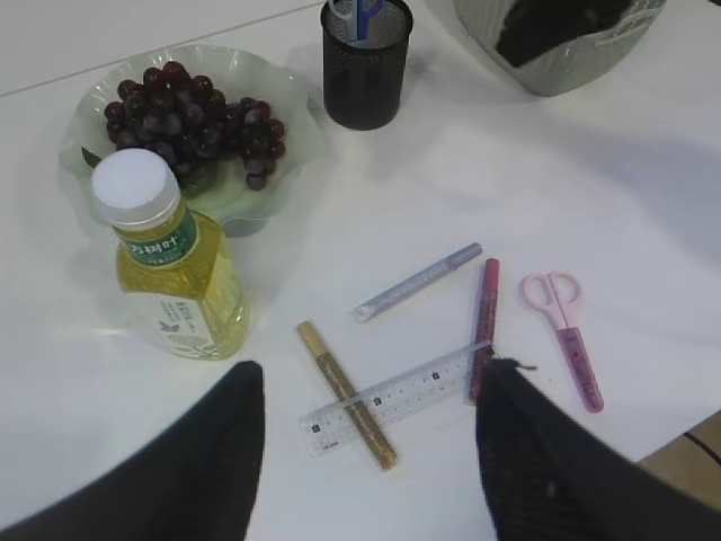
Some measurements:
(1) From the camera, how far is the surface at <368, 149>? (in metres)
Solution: 0.554 metres
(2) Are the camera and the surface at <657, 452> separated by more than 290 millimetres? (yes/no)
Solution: Yes
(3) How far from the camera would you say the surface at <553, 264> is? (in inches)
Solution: 19.6 inches
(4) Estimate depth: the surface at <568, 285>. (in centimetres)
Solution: 48.9 centimetres
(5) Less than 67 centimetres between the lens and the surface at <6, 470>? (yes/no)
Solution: Yes
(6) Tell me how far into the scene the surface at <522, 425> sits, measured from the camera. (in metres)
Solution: 0.091 metres
